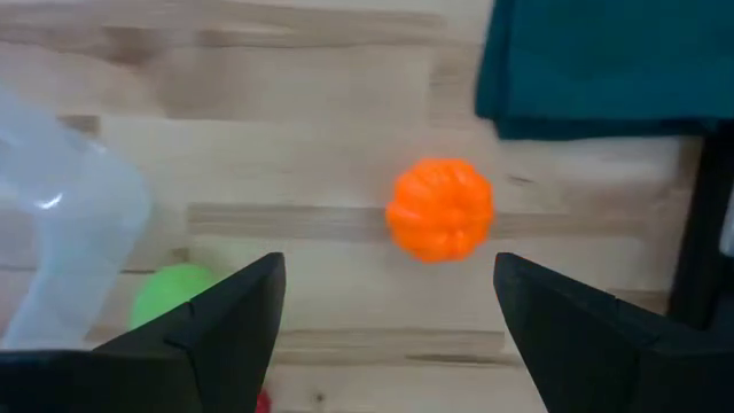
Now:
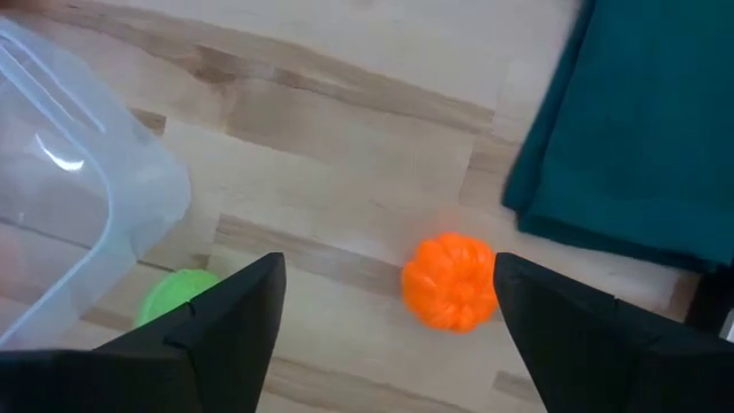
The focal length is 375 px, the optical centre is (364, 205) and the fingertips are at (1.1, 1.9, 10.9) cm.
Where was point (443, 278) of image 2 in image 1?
[428, 210]
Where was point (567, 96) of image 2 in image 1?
out of view
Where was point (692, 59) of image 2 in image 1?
out of view
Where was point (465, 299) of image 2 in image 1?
[455, 225]
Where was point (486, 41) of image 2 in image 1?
out of view
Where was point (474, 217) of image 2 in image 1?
[448, 137]
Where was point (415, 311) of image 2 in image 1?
[408, 249]
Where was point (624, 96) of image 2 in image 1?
out of view
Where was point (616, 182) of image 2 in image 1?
[592, 60]
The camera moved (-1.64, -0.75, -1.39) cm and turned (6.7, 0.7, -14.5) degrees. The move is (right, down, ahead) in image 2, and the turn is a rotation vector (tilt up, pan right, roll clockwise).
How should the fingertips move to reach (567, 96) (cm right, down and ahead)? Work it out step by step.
In image 1: out of view, so can't triangulate
Estimated depth ≈ 20.0 cm
Right of the camera = (x - centre x) · depth / focal length = (567 - 364) · 20.0 / 375 = 10.8 cm
Down from the camera = (y - centre y) · depth / focal length = (96 - 205) · 20.0 / 375 = -5.8 cm
Offset = (right, down, depth) - fingertips = (10.8, -5.8, 20.0) - (1.1, 1.9, 10.9) = (9.7, -7.7, 9.1) cm
Between the fingers? no
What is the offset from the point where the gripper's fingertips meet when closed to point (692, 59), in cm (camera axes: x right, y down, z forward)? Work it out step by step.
In image 1: out of view, so can't triangulate
Estimated depth ≈ 19.8 cm
Right of the camera ≈ 17.6 cm
Down from the camera ≈ -7.8 cm
Offset = (right, down, depth) - fingertips = (17.6, -7.8, 19.8) - (1.1, 1.9, 10.9) = (16.5, -9.7, 8.9) cm
Between the fingers? no
